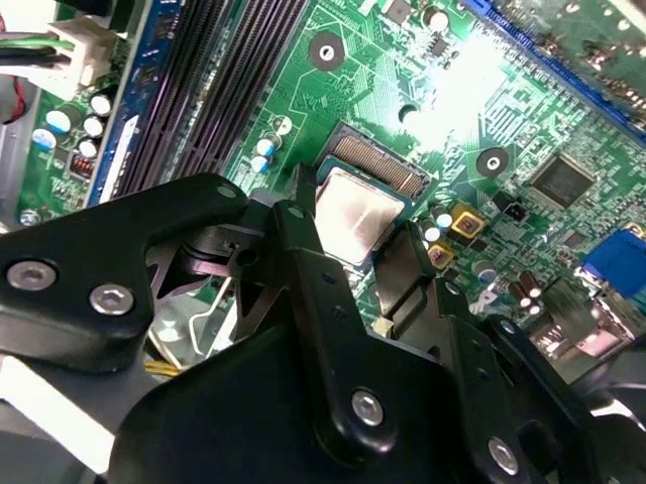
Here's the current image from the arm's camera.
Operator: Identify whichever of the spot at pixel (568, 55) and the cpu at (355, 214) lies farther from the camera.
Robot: the cpu at (355, 214)
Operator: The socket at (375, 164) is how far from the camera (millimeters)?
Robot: around 152 mm
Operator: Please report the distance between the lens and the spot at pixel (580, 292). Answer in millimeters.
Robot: around 180 mm
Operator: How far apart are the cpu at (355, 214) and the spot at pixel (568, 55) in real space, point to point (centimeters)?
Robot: around 8.1 cm
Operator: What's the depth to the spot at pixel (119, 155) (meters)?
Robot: around 0.131 m
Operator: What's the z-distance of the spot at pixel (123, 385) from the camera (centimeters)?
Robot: around 6.3 cm
